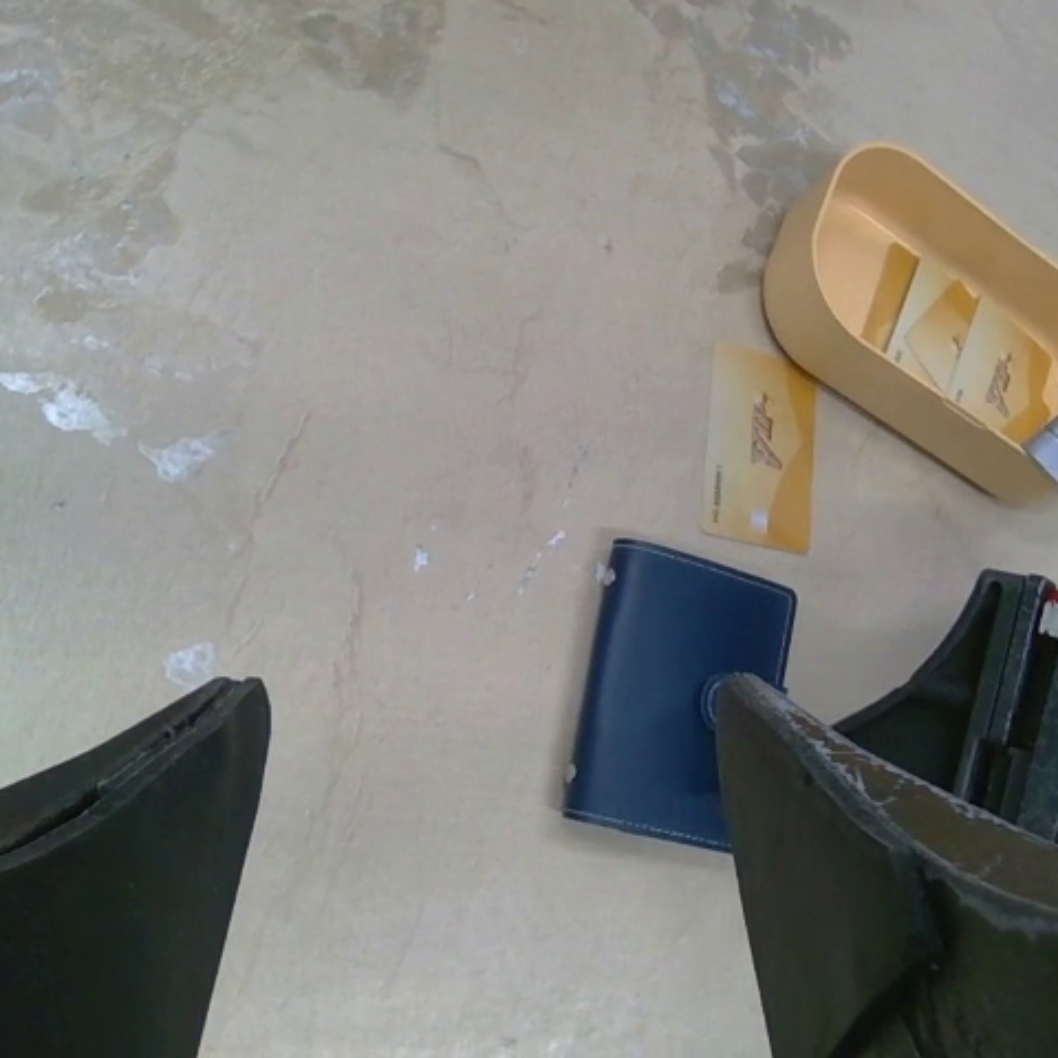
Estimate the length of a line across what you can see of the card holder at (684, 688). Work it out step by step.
Physical span ≈ 10.2 cm
Edge pixels: (650, 835), (707, 561)
Apparent span = √((707 - 650)² + (835 - 561)²) = 280 px
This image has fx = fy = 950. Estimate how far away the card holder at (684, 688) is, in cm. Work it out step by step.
Depth = focal length · physical span / apparent span = 950 · 10.2 / 280 = 34.6 cm
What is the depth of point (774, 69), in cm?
44.7
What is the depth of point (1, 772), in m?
0.279
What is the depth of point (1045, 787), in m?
0.256
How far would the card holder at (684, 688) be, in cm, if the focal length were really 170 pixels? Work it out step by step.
Depth = focal length · physical span / apparent span = 170 · 10.2 / 280 = 6.2 cm
